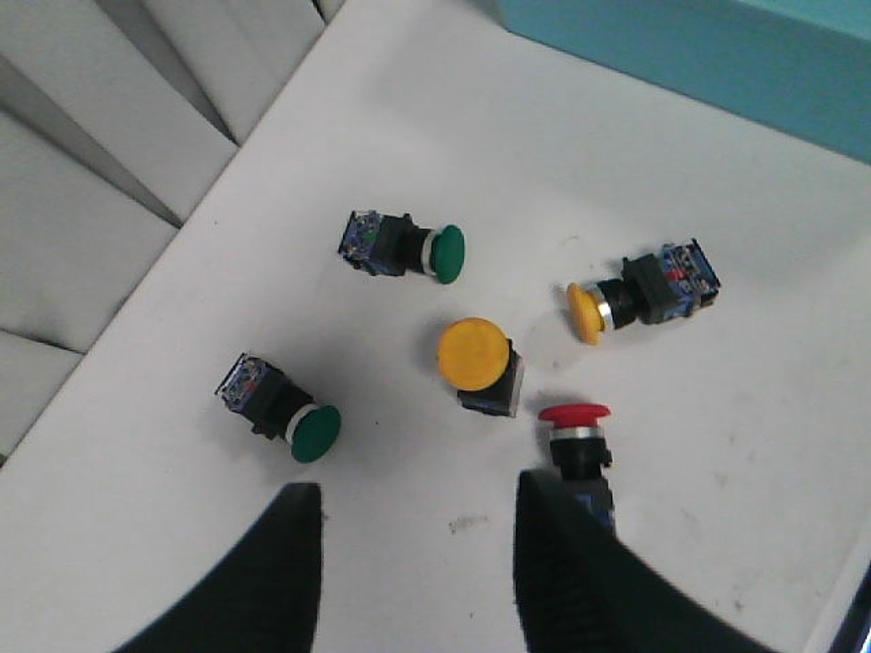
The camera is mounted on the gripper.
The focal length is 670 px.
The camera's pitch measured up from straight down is 23°.
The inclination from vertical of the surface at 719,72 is 2°.
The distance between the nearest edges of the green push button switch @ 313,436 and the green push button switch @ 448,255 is 105 millimeters.
